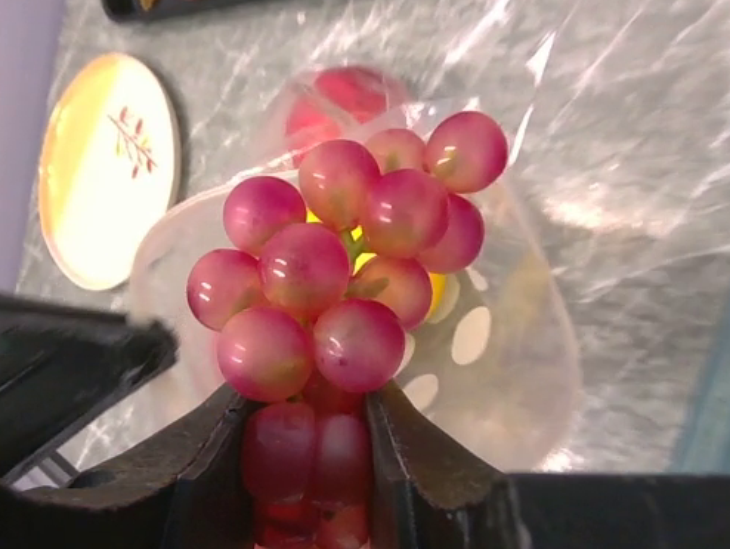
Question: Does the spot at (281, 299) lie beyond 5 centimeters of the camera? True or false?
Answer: True

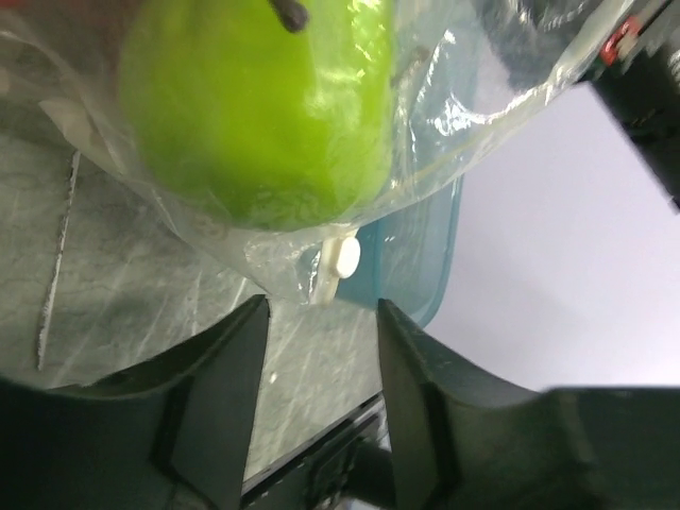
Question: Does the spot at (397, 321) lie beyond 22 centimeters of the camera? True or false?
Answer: False

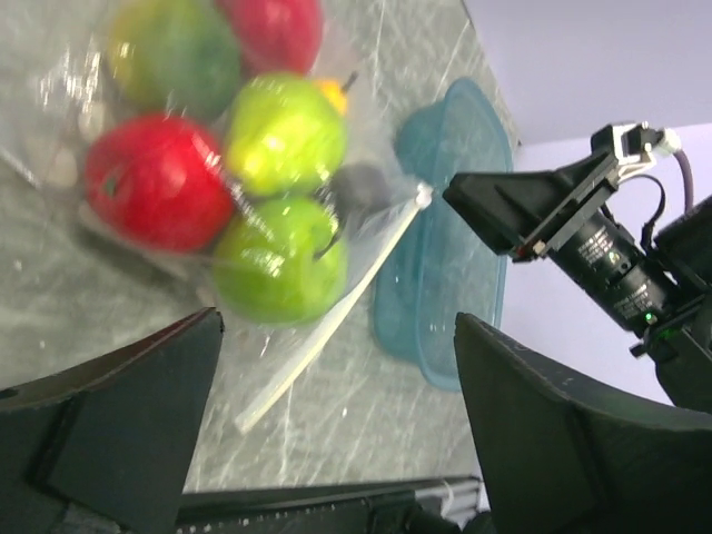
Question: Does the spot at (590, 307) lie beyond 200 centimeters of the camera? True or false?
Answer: False

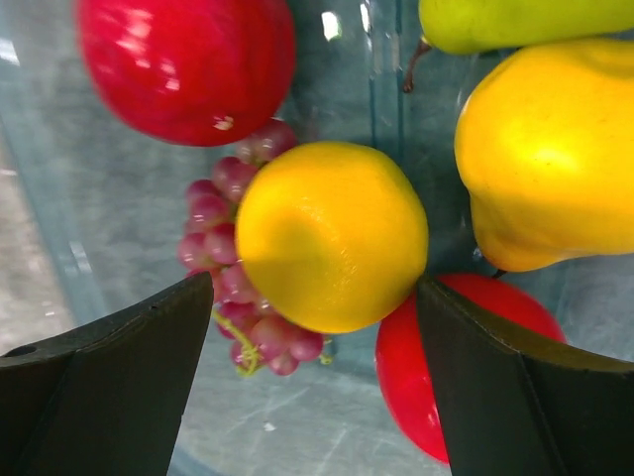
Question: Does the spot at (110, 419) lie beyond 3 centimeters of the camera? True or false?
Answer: True

